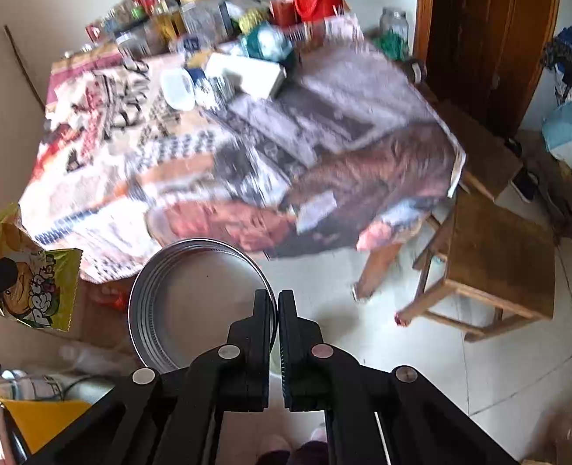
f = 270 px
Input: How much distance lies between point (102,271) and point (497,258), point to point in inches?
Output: 33.2 inches.
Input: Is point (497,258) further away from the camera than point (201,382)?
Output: Yes.
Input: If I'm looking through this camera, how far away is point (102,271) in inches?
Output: 17.4 inches.
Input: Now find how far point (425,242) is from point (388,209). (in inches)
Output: 30.0 inches.
